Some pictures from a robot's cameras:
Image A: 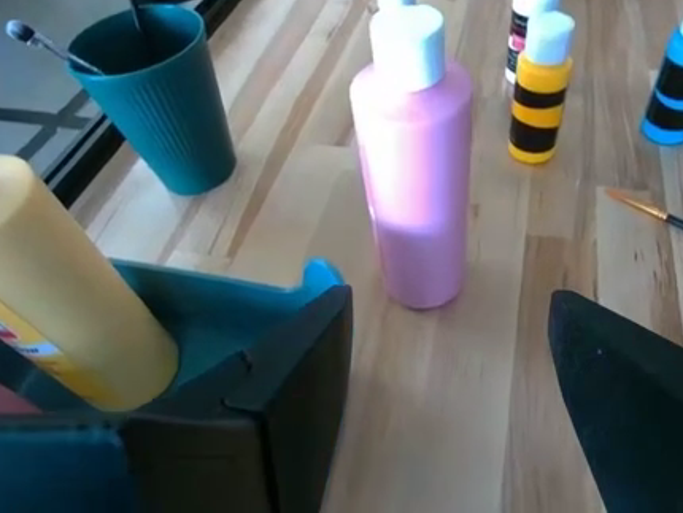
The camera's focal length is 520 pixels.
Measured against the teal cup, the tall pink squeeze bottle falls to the right in the image.
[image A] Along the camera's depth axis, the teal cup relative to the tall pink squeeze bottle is farther.
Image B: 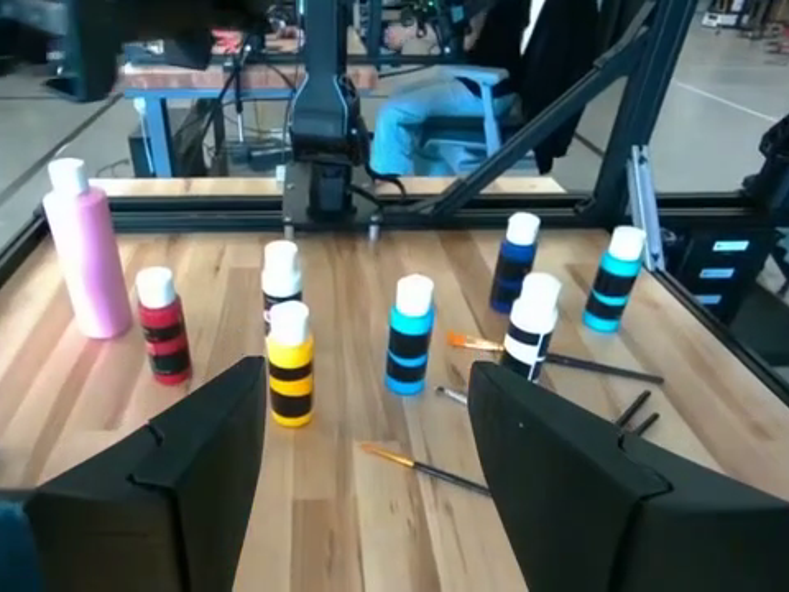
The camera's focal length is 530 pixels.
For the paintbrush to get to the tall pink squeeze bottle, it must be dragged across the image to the left.
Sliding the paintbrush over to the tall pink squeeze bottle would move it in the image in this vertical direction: up.
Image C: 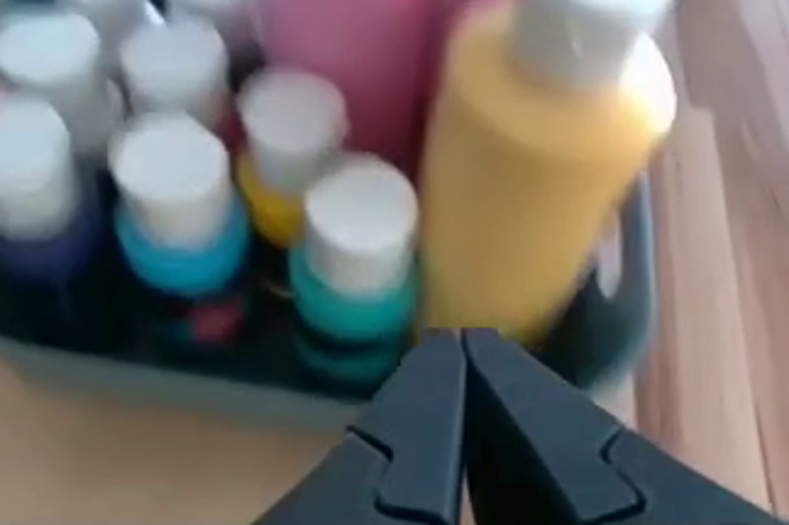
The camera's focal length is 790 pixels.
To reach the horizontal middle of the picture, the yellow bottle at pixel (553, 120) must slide left.
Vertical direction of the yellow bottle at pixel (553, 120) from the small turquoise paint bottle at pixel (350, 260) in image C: up
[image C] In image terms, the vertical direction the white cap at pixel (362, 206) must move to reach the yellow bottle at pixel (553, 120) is up.
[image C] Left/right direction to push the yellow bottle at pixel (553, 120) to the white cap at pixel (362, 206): left.
